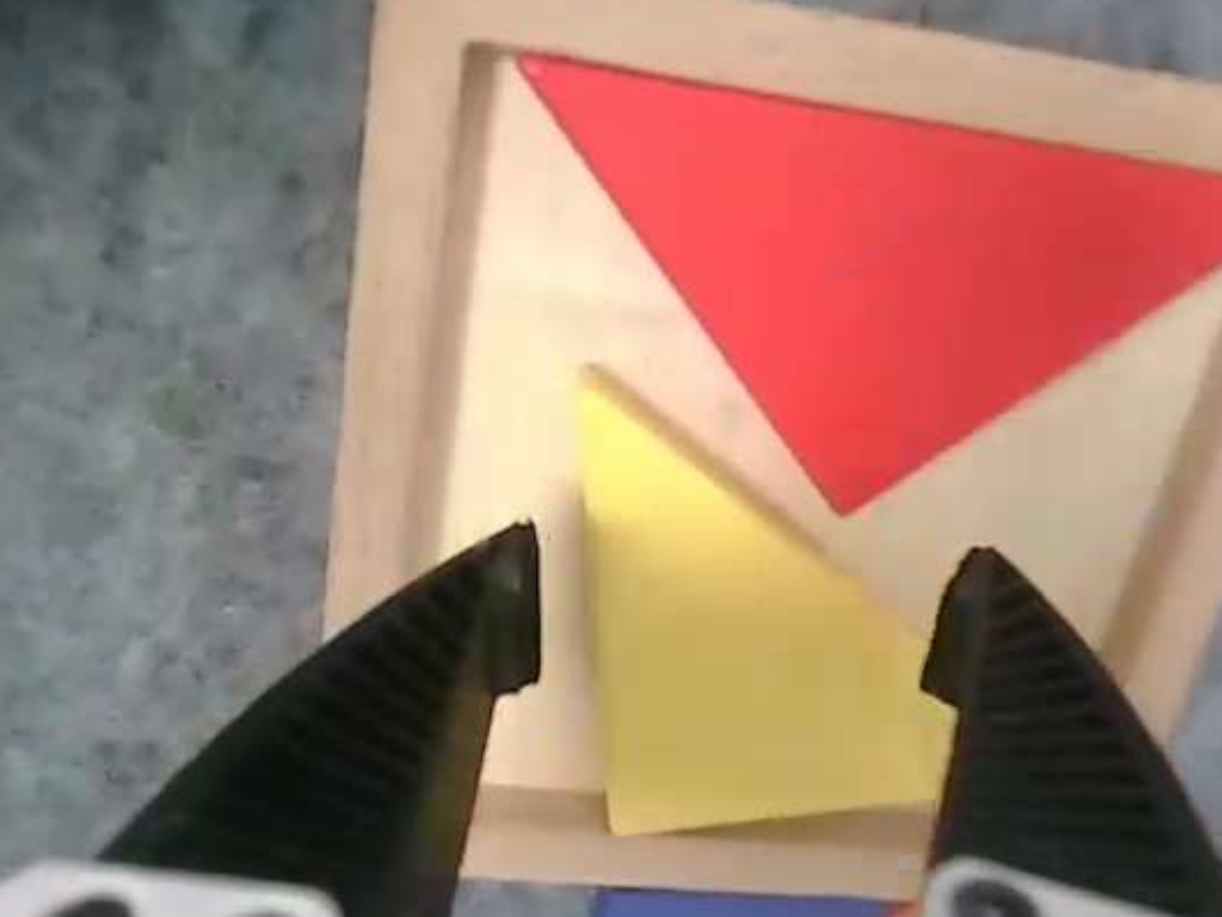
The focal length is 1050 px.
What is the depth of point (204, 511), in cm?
13.6
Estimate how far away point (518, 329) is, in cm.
13.0
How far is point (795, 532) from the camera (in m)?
0.14
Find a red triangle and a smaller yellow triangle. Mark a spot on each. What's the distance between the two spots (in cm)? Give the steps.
Red triangle: at (904, 280), depth ≈ 13.0 cm
Smaller yellow triangle: at (731, 696), depth ≈ 14.6 cm
Gap across the image ≈ 5.9 cm
Depth gap = 14.6 - 13.0 = 1.6 cm
Straight-line distance = √(gap across the image² + depth gap²) = √(5.9² + 1.6²) = 6.1 cm
